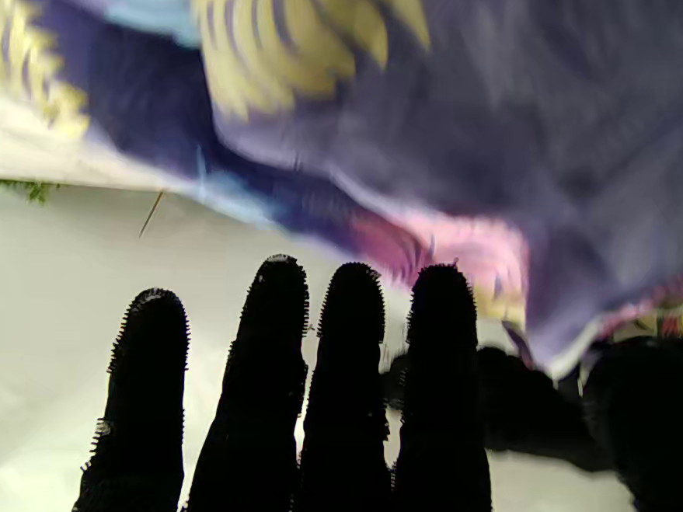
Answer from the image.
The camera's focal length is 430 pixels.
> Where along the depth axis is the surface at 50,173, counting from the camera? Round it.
47 cm
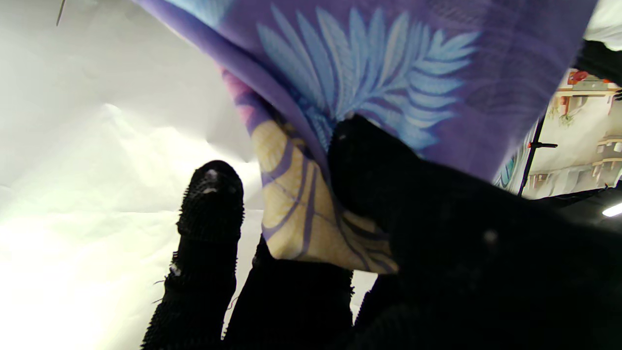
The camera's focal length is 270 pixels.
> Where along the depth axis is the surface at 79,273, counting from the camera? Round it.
55 cm
